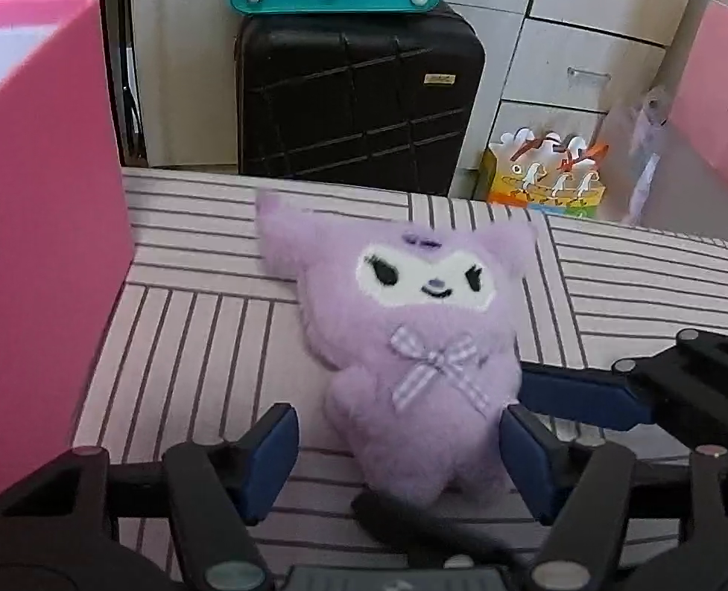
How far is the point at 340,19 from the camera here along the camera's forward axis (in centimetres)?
70.3

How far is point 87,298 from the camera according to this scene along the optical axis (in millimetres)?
172

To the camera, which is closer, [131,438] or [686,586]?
[686,586]

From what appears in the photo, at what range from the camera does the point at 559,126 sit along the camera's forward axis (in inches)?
43.28

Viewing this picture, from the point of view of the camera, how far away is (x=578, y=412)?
168mm

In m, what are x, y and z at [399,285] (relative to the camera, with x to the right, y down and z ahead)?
(0.011, -0.003, 0.173)

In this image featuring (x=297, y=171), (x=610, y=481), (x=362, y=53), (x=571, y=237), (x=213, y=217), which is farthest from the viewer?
(x=297, y=171)

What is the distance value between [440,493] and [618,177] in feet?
3.551

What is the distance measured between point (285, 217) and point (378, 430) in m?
0.081

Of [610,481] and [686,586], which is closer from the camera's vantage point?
[686,586]

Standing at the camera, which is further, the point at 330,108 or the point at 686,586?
the point at 330,108

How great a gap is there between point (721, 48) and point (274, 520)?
948 millimetres

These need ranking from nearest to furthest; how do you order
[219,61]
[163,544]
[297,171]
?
[163,544]
[297,171]
[219,61]

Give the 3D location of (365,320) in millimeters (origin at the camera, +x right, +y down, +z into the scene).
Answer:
(0, 7, 167)

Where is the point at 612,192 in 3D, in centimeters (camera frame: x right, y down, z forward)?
(52.5, -21.9, 108.2)

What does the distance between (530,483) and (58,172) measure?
0.480 ft

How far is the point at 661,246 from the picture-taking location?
0.891 feet

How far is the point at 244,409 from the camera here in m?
0.180

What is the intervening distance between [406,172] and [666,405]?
75.6cm

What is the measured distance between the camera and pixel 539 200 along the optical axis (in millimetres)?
1069

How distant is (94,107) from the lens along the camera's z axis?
15.3 centimetres

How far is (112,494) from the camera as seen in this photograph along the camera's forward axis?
8.7 cm

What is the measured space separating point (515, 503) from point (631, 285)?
133 mm
